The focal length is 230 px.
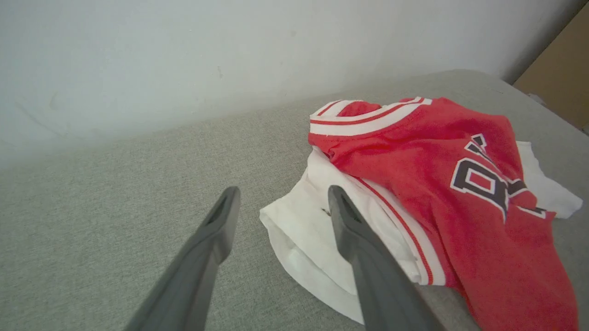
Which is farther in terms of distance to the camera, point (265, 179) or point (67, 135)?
point (67, 135)

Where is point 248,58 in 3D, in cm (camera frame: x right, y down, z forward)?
(-6.9, -16.5, 36.7)

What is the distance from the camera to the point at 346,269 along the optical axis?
0.534 ft

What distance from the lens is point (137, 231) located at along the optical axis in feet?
0.58

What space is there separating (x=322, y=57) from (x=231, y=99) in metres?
0.18

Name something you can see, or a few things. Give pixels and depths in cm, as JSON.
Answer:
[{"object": "wall", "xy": [138, 55], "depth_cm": 30.4}]

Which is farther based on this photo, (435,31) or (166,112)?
(435,31)

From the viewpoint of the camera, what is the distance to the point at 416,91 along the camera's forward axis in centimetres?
41.3

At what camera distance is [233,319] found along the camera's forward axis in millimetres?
141

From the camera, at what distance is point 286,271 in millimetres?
164

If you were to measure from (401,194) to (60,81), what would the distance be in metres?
0.43

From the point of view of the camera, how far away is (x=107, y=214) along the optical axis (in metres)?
0.19

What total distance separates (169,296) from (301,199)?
15.2 cm

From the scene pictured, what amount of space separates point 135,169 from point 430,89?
1.598 ft

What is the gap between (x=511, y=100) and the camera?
0.44m

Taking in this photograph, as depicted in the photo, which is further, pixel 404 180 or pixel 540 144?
pixel 540 144

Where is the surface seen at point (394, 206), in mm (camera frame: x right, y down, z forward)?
(87, 39, 190)

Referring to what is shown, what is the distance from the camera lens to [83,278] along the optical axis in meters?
0.15
